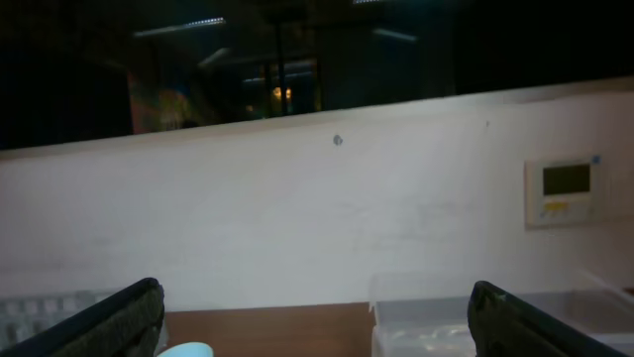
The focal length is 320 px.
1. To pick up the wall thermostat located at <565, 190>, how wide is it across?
The width across the wall thermostat located at <565, 190> works out to 13.0cm.
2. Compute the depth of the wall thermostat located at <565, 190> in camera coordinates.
The z-distance from the camera to the wall thermostat located at <565, 190> is 57.3cm.
